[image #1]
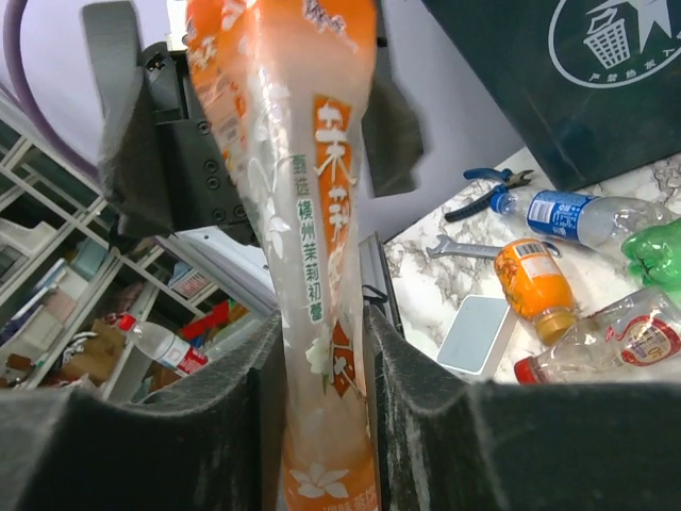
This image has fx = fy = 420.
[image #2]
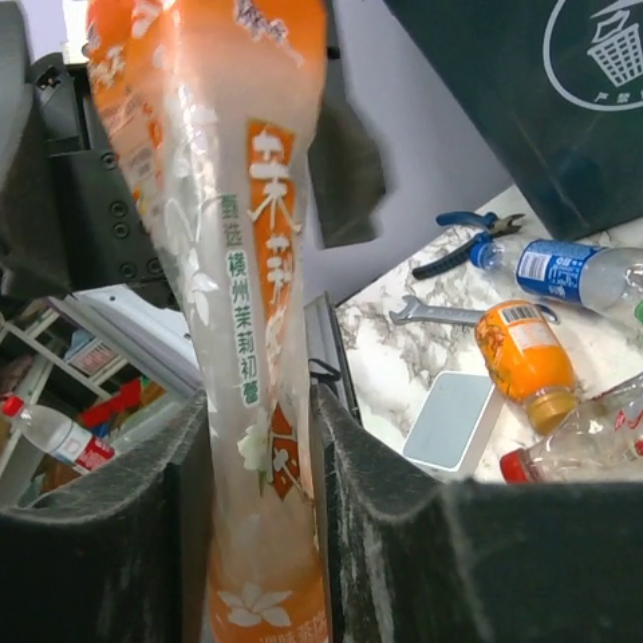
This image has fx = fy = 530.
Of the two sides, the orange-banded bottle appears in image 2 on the right.
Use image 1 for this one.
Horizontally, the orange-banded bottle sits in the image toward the right.
